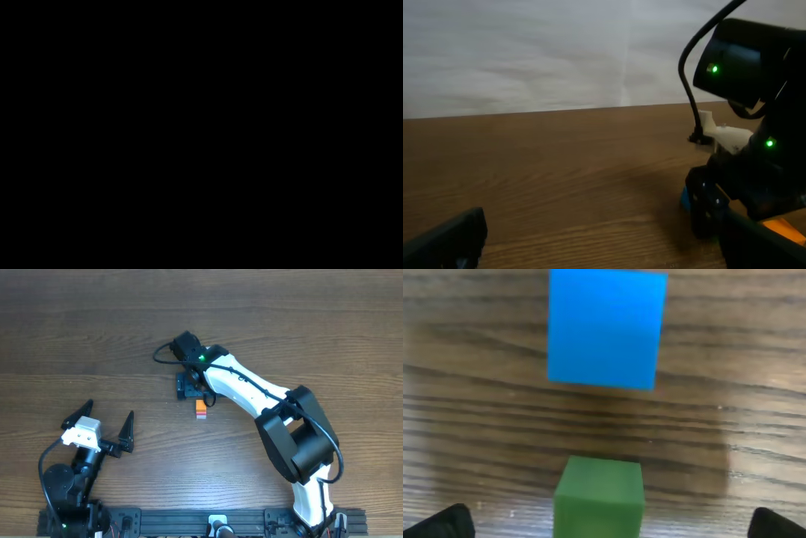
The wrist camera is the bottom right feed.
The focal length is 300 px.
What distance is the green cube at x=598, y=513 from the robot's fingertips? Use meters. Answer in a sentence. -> The green cube at x=598, y=513 lies roughly 0.013 meters from the fingertips.
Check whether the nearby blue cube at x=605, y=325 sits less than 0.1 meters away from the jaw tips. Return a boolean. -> True
